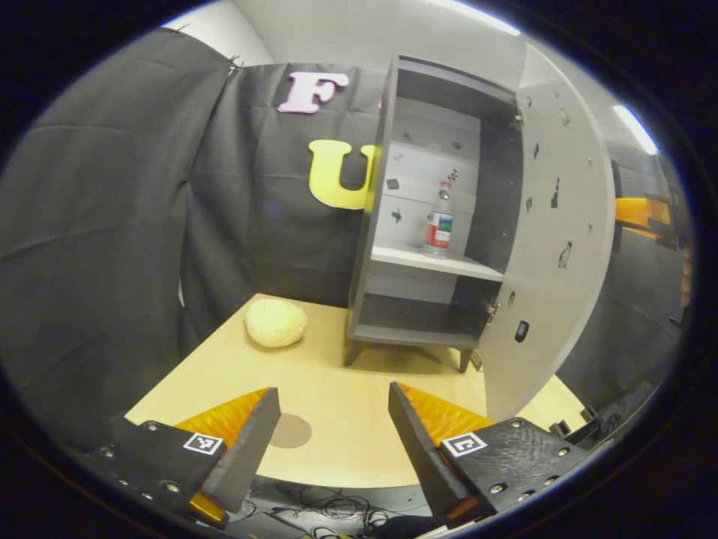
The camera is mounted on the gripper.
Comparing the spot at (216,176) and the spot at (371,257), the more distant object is the spot at (216,176).
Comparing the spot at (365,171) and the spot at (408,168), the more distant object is the spot at (365,171).
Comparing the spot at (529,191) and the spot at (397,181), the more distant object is the spot at (397,181).
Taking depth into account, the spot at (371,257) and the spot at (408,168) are 18 in apart.
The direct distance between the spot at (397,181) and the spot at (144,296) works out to 42 in.
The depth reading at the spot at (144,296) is 25 in.
